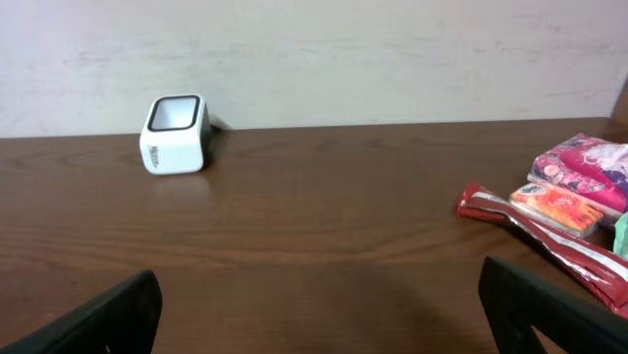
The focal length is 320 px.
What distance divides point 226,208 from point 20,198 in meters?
0.307

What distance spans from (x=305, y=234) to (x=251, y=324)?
11.8 centimetres

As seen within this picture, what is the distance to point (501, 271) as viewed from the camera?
8.5 centimetres

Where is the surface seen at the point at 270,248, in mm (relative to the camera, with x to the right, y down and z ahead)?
(-44, 78, 342)

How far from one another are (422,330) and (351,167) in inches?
10.31

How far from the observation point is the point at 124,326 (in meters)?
0.079

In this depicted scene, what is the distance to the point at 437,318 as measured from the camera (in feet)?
0.866

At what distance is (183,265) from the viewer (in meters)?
0.327

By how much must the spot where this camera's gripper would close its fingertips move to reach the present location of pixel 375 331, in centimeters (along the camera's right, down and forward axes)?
(5.2, 9.1, 16.1)

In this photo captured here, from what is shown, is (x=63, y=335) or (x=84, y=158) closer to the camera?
(x=63, y=335)

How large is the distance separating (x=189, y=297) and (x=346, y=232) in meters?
0.173

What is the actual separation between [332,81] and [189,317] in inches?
17.10

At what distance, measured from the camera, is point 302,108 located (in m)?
0.592

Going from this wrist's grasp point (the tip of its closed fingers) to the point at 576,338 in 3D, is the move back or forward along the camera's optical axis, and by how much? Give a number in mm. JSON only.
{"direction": "back", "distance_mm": 33}

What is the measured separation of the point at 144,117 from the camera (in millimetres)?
605

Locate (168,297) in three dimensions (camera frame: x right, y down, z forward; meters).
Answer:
(-0.132, 0.113, 0.293)

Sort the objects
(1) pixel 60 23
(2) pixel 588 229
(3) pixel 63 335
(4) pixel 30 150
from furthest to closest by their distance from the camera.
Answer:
(4) pixel 30 150 > (1) pixel 60 23 > (2) pixel 588 229 > (3) pixel 63 335

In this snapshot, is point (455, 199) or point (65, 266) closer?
point (65, 266)

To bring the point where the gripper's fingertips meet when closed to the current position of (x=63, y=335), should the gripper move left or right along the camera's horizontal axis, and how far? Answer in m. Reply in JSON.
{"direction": "left", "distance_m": 0.048}

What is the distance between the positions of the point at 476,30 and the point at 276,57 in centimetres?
33.5

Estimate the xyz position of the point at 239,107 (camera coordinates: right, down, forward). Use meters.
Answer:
(-0.133, -0.126, 0.593)

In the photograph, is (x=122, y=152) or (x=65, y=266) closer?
(x=65, y=266)

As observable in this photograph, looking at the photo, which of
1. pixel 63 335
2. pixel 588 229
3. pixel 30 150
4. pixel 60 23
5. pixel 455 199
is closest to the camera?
pixel 63 335

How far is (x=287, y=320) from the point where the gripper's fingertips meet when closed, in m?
0.196

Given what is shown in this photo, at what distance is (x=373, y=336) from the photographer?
0.253 metres

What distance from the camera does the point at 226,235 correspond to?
36.2 centimetres

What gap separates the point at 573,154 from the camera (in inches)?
14.67
